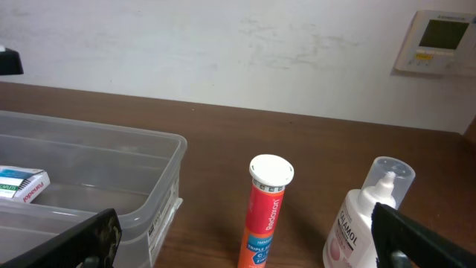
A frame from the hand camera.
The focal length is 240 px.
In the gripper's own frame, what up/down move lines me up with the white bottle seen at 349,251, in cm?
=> 11.8 cm down.
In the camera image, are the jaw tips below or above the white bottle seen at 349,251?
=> Above.
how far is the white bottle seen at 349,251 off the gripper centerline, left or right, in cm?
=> 10.3 cm to the right.
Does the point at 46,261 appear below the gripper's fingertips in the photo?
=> Yes.
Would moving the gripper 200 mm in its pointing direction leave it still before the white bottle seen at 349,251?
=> No.
